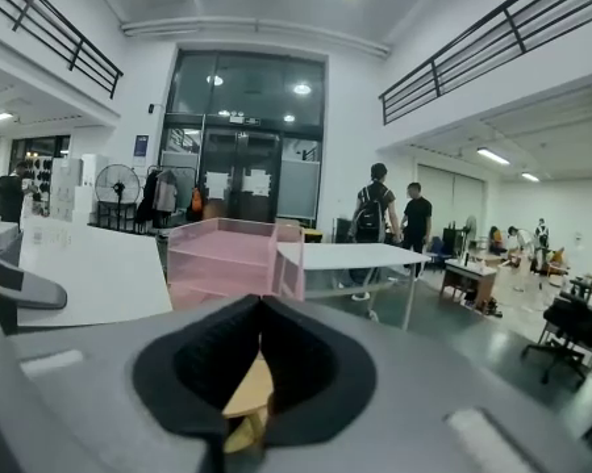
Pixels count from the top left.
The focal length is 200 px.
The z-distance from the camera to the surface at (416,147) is 163.4in.
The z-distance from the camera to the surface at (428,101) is 97.9in.
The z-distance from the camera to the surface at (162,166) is 126.4in.
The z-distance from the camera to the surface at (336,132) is 146.8in.
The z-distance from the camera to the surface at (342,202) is 159.2in.
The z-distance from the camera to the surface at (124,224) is 114.4in.
